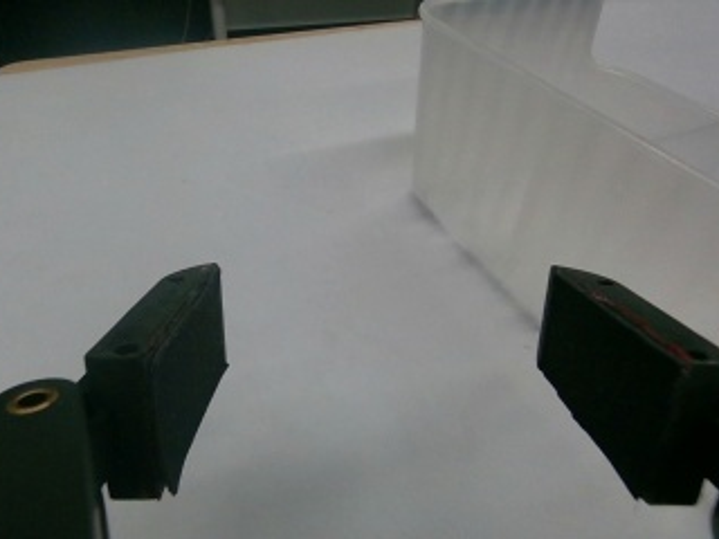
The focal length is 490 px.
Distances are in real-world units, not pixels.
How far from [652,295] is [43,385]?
0.519 feet

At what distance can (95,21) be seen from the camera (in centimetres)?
143.8

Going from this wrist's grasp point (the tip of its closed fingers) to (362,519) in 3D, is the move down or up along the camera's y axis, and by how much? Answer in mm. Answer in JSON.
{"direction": "down", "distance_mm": 70}

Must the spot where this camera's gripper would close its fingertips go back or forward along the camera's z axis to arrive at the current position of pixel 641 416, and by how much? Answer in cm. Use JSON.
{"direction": "back", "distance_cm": 3.7}

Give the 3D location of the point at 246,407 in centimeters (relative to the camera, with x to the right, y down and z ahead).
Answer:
(-4.1, 4.9, 17.3)

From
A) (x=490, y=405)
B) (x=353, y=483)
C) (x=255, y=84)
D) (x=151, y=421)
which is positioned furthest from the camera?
(x=255, y=84)

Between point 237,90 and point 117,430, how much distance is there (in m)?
0.321

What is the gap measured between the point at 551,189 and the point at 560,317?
0.090 m

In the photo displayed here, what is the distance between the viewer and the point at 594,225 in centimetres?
16.3

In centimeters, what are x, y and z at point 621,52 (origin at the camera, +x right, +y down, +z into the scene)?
(23.5, -19.5, 44.8)

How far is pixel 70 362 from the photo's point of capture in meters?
0.178

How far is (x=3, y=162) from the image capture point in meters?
0.265

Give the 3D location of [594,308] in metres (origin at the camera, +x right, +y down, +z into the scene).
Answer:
(0.041, 0.007, 0.087)

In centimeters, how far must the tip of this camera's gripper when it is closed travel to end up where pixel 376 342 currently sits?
8.7

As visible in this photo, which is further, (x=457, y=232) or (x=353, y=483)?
(x=457, y=232)

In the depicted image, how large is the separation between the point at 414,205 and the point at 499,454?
138 millimetres

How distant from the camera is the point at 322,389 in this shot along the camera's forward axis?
0.181 m

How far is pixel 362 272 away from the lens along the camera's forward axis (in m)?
0.225

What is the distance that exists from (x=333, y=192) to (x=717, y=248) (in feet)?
0.584

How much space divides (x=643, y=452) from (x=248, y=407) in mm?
129

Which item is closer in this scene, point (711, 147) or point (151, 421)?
point (151, 421)

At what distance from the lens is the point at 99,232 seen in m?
0.230

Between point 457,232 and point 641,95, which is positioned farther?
point 641,95

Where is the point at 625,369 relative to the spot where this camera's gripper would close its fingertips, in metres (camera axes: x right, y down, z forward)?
(0.038, 0.008, -0.034)

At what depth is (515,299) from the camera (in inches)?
8.69

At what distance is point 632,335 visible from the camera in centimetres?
7.8

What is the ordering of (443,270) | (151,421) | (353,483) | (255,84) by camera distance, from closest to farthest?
1. (151,421)
2. (353,483)
3. (443,270)
4. (255,84)
